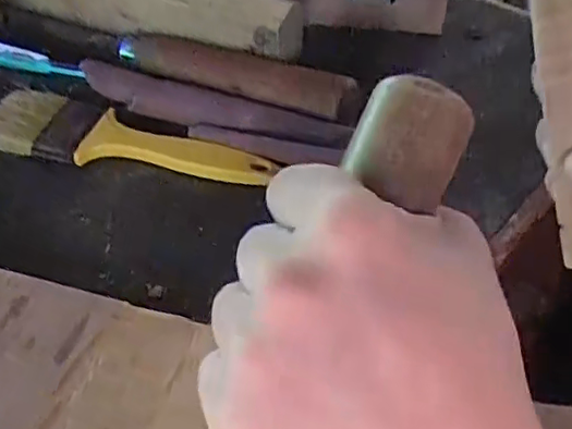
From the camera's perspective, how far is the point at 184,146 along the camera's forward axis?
0.38 meters

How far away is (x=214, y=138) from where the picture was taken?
37.5 cm

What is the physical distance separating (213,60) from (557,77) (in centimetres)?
18.9

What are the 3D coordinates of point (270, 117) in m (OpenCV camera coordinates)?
(-0.008, -0.053, 0.375)

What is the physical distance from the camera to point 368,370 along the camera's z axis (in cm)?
17.0

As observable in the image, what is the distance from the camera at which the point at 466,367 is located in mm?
178

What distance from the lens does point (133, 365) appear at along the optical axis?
0.28 m

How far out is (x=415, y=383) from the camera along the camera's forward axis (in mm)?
173

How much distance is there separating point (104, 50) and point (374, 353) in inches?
12.49

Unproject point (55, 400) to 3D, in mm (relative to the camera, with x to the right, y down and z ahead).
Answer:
(-91, 73, 268)

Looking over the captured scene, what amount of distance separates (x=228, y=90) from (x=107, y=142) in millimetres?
73

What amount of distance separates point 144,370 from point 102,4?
0.24m

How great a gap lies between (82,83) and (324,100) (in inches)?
5.78

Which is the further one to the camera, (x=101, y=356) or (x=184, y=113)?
(x=184, y=113)

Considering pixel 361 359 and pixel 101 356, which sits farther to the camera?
pixel 101 356

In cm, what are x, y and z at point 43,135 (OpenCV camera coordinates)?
(-13.5, -4.4, 37.9)

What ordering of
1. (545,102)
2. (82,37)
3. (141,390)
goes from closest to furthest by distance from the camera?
(141,390), (545,102), (82,37)

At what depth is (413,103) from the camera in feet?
0.66

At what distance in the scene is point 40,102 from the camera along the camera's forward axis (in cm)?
39.4

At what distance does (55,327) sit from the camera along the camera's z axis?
0.948 feet

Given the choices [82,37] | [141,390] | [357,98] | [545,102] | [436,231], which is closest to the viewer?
[436,231]

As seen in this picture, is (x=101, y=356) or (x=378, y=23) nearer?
(x=101, y=356)
